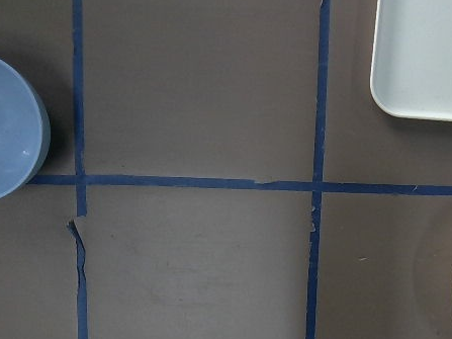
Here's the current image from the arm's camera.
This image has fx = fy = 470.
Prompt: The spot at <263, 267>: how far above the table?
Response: 0.0 centimetres

